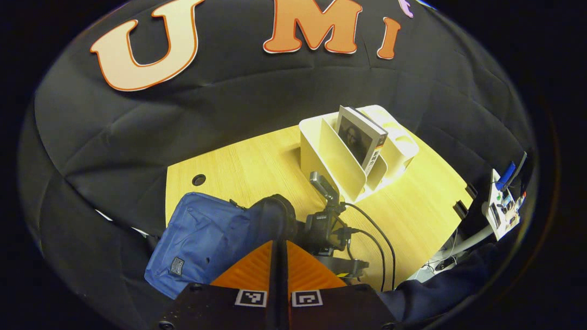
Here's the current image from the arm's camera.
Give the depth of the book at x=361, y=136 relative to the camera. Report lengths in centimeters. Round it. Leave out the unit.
40
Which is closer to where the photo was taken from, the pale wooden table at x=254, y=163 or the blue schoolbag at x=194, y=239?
blue schoolbag
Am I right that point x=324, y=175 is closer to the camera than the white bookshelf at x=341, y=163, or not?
yes
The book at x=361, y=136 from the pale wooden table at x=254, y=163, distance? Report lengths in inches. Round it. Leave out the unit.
14
